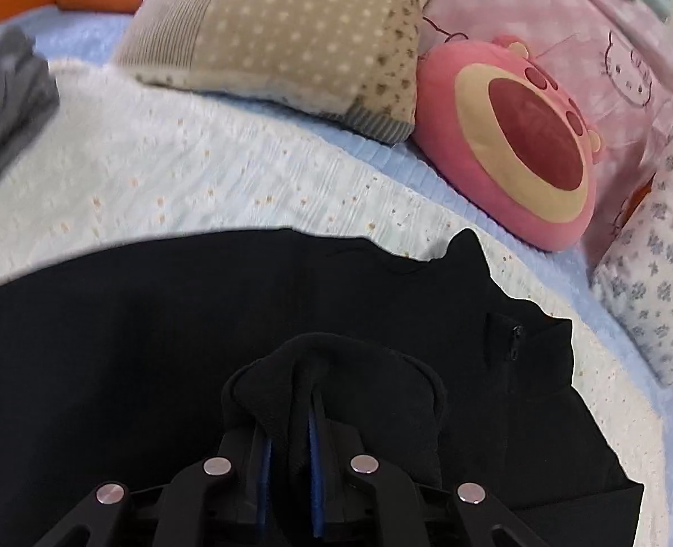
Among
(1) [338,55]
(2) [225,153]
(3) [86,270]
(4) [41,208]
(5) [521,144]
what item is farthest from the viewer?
(5) [521,144]

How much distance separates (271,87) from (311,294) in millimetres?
283

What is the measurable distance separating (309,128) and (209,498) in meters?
0.40

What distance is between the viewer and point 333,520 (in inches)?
2.33

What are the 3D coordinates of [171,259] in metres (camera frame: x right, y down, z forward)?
(-0.100, -0.010, 0.194)

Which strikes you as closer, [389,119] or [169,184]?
[169,184]

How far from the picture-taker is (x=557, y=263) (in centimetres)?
47.3

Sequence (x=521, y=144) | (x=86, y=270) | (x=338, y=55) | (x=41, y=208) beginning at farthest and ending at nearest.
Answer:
(x=521, y=144)
(x=338, y=55)
(x=41, y=208)
(x=86, y=270)

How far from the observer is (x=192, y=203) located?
249mm

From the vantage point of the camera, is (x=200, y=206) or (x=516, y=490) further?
(x=200, y=206)

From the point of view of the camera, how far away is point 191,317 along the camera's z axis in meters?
0.17

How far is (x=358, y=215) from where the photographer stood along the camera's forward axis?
1.000 ft

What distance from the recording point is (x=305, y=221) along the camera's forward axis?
0.907 feet

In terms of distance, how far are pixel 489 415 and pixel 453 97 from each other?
365 mm

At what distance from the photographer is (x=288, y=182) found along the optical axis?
11.71 inches

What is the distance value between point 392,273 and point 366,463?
192mm

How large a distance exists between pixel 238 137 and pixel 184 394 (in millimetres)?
257

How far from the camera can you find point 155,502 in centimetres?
5.9

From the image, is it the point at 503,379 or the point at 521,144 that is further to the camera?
the point at 521,144

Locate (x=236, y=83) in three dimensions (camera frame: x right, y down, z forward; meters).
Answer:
(-0.109, -0.228, 0.352)

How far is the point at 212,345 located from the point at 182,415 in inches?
1.59

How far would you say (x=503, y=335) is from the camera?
0.876ft

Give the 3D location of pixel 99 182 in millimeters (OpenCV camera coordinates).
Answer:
(-191, -82, 229)
